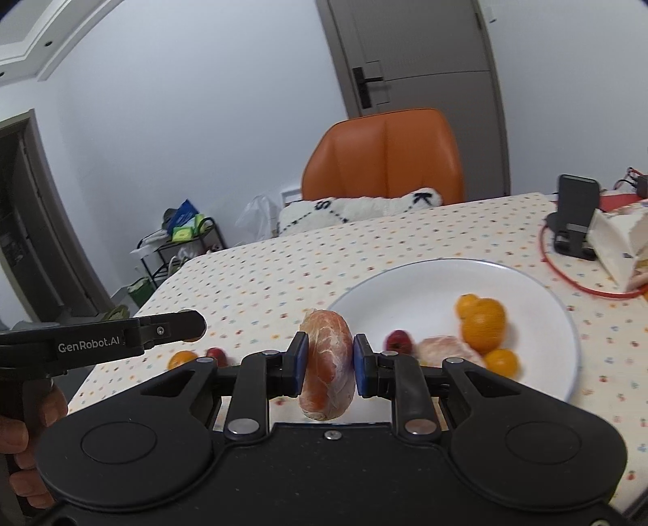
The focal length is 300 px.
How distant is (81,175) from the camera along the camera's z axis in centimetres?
184.2

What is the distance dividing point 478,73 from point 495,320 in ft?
5.569

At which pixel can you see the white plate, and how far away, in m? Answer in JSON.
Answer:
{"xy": [425, 283], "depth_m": 0.286}

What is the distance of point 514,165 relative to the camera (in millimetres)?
1432

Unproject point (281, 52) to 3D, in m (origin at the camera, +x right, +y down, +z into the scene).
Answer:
(-0.293, -1.197, 1.362)

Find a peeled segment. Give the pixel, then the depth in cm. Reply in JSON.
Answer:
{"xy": [326, 364], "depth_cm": 12.1}

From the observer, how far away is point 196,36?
130.3cm

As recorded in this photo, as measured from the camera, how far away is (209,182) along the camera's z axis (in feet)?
5.932

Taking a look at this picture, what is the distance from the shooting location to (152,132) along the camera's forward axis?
1.646 m

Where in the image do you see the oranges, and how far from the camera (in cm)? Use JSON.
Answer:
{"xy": [484, 324], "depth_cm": 20.1}

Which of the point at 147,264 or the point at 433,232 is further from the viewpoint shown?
the point at 147,264

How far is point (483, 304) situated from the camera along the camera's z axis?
0.211 meters

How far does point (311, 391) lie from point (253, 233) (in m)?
1.630

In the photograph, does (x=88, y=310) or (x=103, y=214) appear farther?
(x=88, y=310)

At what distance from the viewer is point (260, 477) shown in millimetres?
42

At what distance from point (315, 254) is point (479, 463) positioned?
42.8 cm

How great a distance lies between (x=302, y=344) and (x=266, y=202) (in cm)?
160.8

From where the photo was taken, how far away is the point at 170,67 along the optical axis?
141.1 centimetres

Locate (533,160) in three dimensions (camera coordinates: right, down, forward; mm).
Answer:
(989, -530, 1189)

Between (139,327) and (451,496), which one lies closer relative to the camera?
(451,496)
